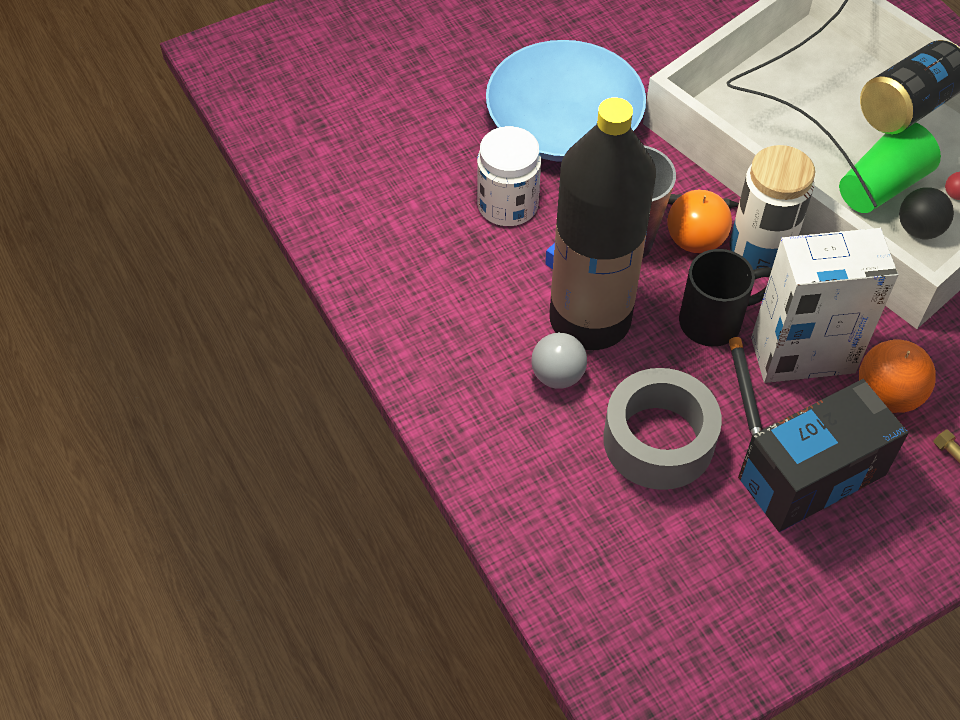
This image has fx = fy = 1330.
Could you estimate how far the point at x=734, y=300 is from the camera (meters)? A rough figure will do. Maybe 1.3 meters.
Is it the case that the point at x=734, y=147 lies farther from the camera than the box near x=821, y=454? yes
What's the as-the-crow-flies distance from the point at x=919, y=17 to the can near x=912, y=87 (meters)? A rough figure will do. Roughly 0.3 meters.
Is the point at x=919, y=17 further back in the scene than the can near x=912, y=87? yes
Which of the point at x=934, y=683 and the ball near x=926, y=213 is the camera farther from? It would be the point at x=934, y=683.
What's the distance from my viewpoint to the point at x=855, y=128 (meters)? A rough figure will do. Looks like 1.6 meters.
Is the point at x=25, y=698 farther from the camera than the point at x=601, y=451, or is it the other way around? I'd go with the point at x=25, y=698.
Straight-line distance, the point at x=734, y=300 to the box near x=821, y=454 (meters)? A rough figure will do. About 0.2 meters apart.
